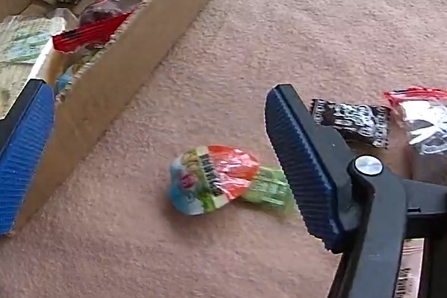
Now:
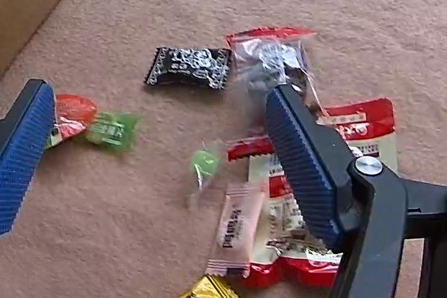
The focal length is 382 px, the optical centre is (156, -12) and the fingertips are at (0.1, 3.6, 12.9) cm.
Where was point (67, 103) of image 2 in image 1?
[224, 157]
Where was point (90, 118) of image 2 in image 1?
[252, 174]
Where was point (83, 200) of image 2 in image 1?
[242, 265]
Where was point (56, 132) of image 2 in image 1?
[218, 193]
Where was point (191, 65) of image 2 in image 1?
[356, 122]
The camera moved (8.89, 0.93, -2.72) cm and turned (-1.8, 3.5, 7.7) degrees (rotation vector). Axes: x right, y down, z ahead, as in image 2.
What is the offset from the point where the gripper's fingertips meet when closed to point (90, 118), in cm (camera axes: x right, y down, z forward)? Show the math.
In image 1: (252, 174)
Lens distortion: too large to triangulate
Estimated depth ≈ 20.9 cm
Right of the camera ≈ -3.8 cm
Down from the camera ≈ 7.5 cm
Offset = (right, down, depth) − fingertips = (-3.8, 7.5, 20.9) − (0.1, 3.6, 12.9) = (-3.9, 3.9, 8.0) cm
Between the fingers? no
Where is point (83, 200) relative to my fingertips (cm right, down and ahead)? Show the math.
In image 1: (242, 265)
Lens distortion: too large to triangulate
Estimated depth ≈ 17.9 cm
Right of the camera ≈ -3.9 cm
Down from the camera ≈ 11.4 cm
Offset = (right, down, depth) − fingertips = (-3.9, 11.4, 17.9) − (0.1, 3.6, 12.9) = (-4.0, 7.8, 5.0) cm
Between the fingers? no
